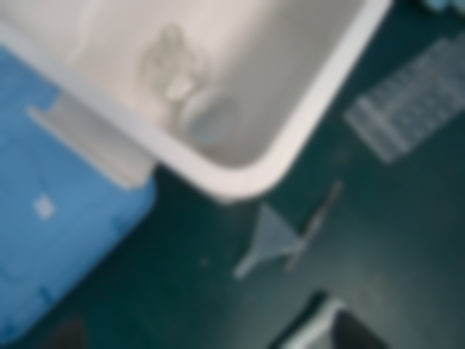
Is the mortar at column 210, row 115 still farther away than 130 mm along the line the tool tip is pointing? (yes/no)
Yes.
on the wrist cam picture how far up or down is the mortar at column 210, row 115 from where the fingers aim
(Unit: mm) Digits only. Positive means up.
+19
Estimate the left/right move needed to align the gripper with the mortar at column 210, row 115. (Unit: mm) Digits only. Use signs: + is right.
+8
